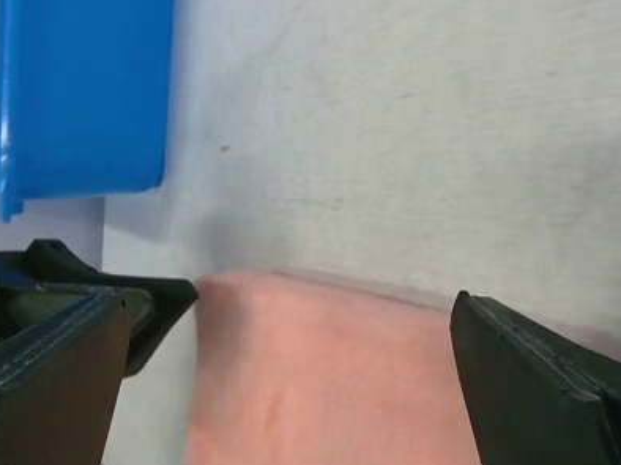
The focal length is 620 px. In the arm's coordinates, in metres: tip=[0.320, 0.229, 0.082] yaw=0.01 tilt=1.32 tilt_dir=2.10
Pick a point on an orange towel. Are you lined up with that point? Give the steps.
Orange towel: pixel (333, 445)
Where the gripper would land if lowered vertically: (506, 301)
Offset right in the image ~ -0.077 m
Offset up in the image ~ -0.054 m
Image right, in the arm's axes = (cos(yaw), sin(yaw)) = (cos(0.01), sin(0.01)) = (1.000, 0.010)
Image up, in the arm's axes = (-sin(yaw), cos(yaw)) = (-0.010, 1.000)
Move = offset right * image right + offset up * image up = -0.077 * (1.000, 0.010) + (-0.054) * (-0.010, 1.000) = (-0.076, -0.055) m
Target = tip + move = (0.320, 0.229) + (-0.076, -0.055) = (0.244, 0.174) m
Length of the move = sqrt((-0.076)**2 + (-0.055)**2) = 0.094 m
Lined up (within 0.02 m)? 0.094 >= 0.02, so no
